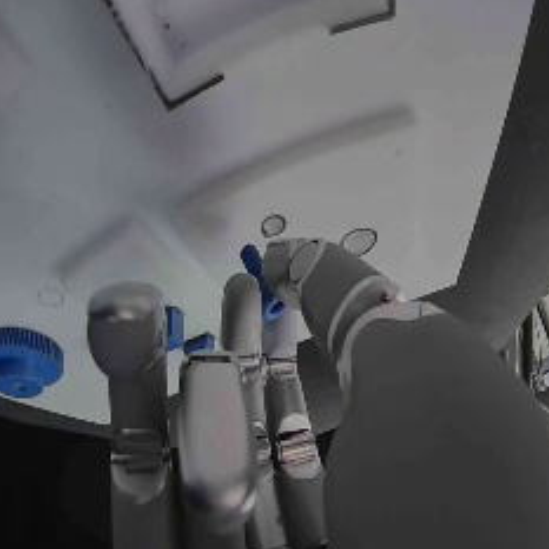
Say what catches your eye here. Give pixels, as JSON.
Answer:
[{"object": "board", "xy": [8, 45]}, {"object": "gear", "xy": [20, 361]}]

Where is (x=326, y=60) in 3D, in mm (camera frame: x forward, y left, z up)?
(104, -15, 60)

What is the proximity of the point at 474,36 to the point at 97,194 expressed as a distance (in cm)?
15.4

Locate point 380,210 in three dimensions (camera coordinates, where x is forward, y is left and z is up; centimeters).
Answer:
(15.9, -5.4, 2.8)

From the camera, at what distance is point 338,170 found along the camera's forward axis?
5.31 inches

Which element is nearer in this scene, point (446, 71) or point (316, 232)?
point (446, 71)

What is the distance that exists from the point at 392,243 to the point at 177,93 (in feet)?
0.456

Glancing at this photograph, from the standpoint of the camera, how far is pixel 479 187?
15.7cm

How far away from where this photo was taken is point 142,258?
154 mm

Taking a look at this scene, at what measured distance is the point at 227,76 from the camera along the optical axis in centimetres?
8.7

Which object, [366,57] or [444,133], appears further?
[444,133]

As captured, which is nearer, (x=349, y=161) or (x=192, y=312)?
(x=349, y=161)

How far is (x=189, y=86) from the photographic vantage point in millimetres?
87

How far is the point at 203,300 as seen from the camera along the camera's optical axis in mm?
192

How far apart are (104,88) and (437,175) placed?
147 millimetres

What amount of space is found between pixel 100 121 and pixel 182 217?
0.163 feet

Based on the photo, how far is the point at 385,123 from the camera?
0.403ft

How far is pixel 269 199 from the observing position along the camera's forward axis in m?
0.142
